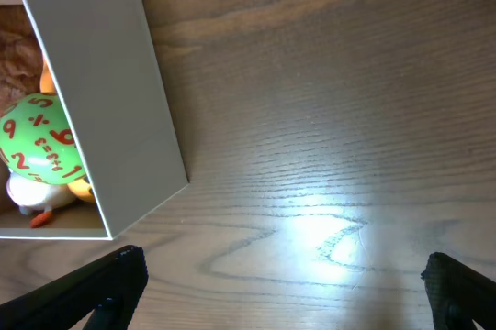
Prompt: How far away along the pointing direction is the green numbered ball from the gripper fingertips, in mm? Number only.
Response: 115

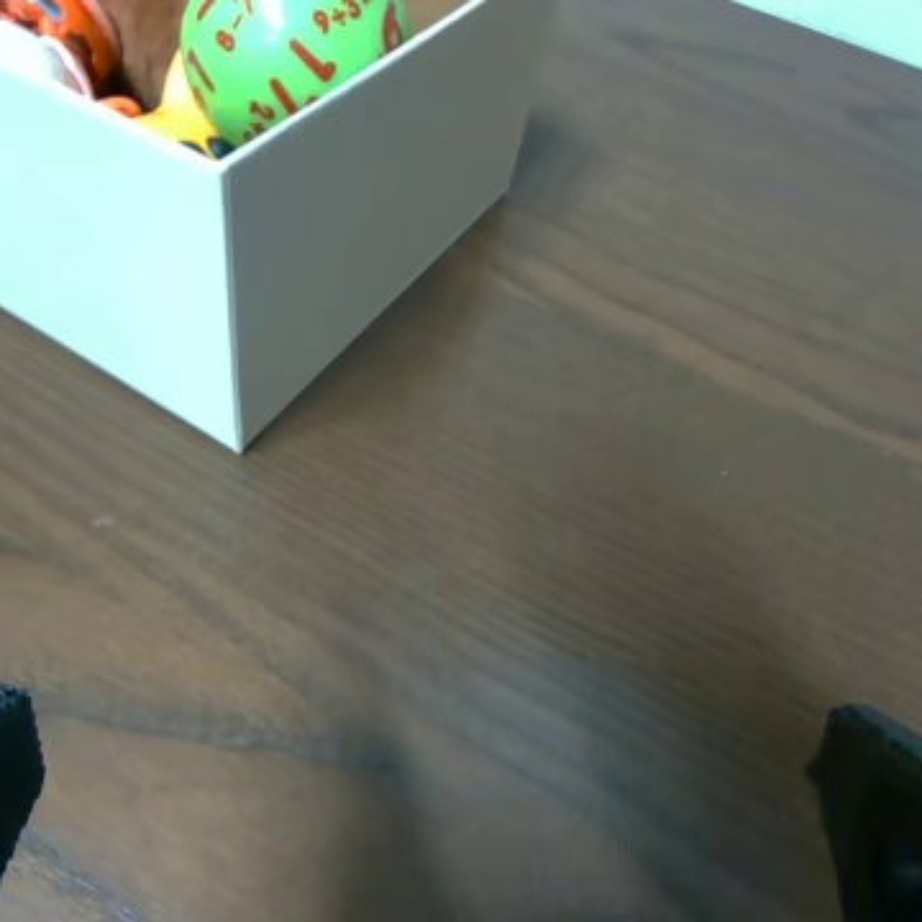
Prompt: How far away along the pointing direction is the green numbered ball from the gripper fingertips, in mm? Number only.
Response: 161

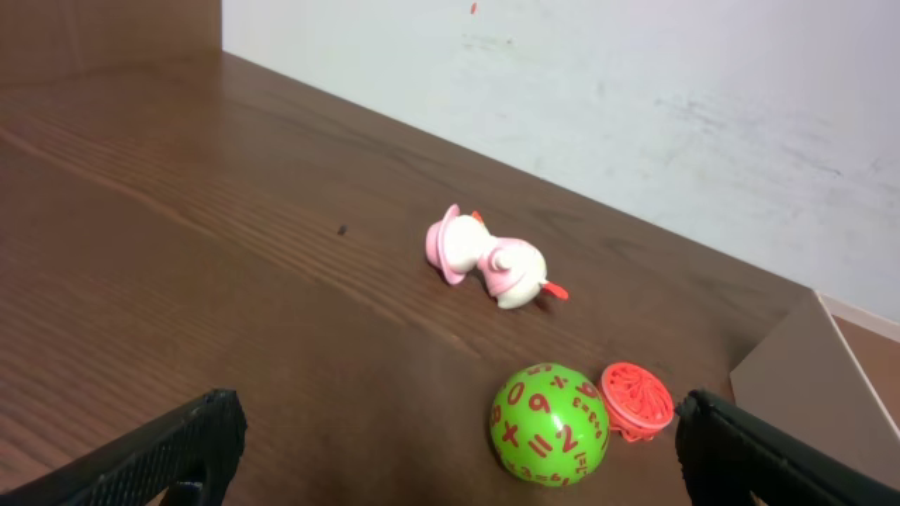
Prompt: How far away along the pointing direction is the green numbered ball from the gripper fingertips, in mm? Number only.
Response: 100

